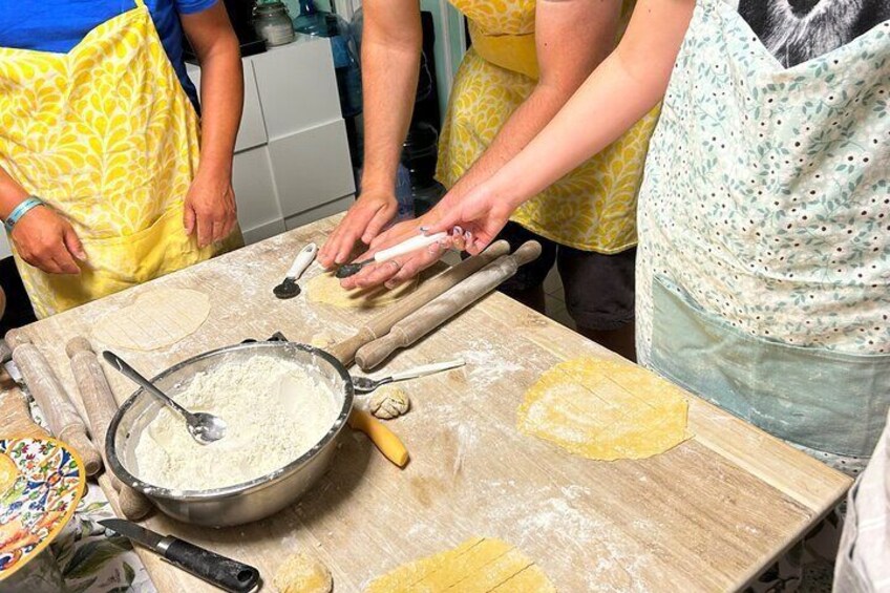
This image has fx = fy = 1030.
In this photo, does the white handled tool at [404, 375] lie less than 2.5 m from the point the shot was taken from?
=> Yes
farther from camera: the metal mixing bowl at [239, 493] or the spot at [692, 346]?
=> spot at [692, 346]
How do the spot at [577, 378] and the spot at [862, 249] compare, which is closer to the camera?
=> spot at [862, 249]
the depth at the knife at [191, 558] (m)? Leave out the unit.
=> 1.11
What distance is the round pasta dough at [606, 410] from the camera at (m)? Leave out the unit.
=> 1.27
